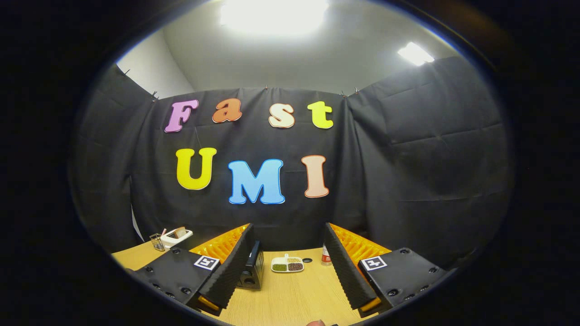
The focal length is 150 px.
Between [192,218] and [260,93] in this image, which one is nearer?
[192,218]

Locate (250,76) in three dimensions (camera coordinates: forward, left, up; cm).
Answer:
(192.4, 70.7, 175.6)

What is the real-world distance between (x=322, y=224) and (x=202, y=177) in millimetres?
861

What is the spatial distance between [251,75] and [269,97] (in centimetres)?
147.9

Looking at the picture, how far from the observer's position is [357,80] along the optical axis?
6.036ft

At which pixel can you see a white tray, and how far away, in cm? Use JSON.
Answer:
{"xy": [176, 236], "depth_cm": 48.8}

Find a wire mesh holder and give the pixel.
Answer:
[157, 242]

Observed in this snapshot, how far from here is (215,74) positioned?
178.7 cm

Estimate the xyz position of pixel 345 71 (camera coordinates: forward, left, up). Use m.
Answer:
(1.705, -0.806, 1.728)

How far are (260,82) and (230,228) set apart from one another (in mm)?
2446

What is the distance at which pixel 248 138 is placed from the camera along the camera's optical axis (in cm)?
94.6

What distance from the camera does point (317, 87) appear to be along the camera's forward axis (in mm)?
2108

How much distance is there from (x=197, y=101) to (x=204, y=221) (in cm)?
107.1

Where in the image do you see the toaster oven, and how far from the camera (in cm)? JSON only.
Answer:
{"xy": [253, 270], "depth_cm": 35.9}

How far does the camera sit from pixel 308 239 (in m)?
0.867

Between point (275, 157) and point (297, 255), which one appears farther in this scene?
point (275, 157)

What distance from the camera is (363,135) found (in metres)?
0.997

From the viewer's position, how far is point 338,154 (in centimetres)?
103.6

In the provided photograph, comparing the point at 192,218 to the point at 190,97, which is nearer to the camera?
the point at 192,218

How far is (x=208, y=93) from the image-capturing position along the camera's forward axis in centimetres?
95.8

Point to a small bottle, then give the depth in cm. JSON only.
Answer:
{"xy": [325, 256], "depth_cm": 55.0}

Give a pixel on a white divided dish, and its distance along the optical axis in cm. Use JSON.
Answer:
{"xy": [287, 264], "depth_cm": 58.1}
